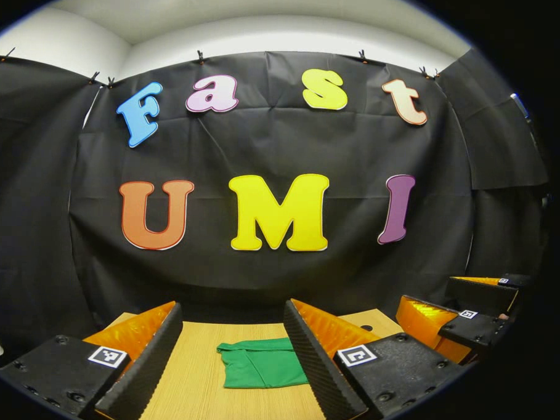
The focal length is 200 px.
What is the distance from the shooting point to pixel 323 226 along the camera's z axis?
2.370 feet

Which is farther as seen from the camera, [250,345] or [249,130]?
[249,130]

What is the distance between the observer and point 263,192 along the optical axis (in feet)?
2.23

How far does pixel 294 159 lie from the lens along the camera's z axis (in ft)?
2.26

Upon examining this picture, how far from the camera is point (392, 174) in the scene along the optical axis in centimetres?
70.8

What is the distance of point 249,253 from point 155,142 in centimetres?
63.0

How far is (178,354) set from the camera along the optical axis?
0.40 m

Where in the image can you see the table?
[195,396]

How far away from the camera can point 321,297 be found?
73.7 cm

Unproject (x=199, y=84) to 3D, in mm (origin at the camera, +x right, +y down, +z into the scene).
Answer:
(-309, -632, 648)

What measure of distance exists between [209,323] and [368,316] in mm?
679

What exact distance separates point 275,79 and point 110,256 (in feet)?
3.59

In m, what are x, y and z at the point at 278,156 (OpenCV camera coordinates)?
(-0.001, -0.213, 0.678)

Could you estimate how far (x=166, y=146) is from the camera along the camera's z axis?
650mm

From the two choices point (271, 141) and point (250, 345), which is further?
point (271, 141)

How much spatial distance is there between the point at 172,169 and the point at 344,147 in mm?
670

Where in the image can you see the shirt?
[263, 366]

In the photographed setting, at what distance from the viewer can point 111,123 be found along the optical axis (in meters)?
0.59
